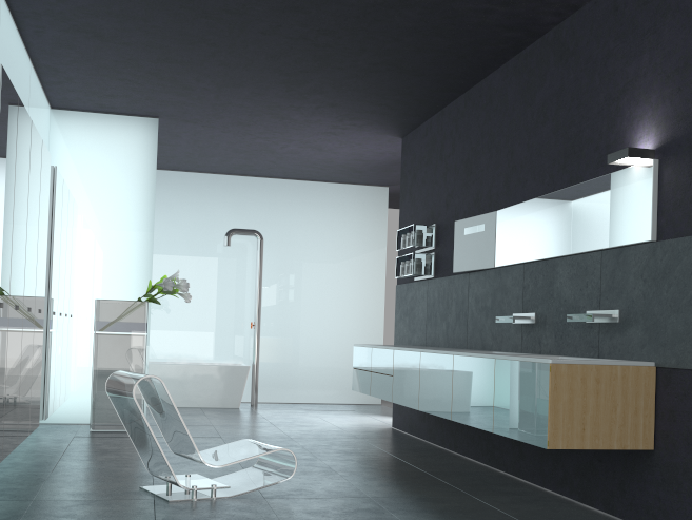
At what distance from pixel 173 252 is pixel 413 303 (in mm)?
5510

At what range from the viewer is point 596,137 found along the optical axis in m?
6.91

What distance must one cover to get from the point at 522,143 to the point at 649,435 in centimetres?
329

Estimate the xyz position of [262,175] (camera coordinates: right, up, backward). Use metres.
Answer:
(-1.38, 1.40, -15.74)

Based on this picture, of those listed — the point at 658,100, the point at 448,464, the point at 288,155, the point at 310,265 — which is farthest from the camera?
the point at 310,265

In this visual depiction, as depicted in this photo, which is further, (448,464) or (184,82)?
(184,82)

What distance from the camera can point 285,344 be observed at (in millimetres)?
15716

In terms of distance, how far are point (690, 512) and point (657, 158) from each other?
2243 mm

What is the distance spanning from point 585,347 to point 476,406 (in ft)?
3.01

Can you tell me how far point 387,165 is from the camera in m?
14.3

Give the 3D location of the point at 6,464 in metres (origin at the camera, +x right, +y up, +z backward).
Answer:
(-2.85, -1.72, -7.89)

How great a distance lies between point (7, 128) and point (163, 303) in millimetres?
10084

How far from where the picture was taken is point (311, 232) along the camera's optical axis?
52.3ft

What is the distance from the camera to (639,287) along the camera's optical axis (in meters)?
6.11

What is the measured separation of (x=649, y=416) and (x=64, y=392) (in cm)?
652

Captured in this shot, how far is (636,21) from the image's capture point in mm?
6437

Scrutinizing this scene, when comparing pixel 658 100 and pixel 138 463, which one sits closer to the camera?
pixel 658 100

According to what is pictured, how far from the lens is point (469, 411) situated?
7085 millimetres

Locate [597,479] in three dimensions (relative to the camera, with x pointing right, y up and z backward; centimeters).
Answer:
(180, -157, -654)

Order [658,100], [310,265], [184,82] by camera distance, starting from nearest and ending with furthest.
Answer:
[658,100] → [184,82] → [310,265]

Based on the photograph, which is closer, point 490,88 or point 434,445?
point 490,88

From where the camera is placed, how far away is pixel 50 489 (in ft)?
22.1

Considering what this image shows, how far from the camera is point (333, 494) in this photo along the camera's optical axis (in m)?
6.89
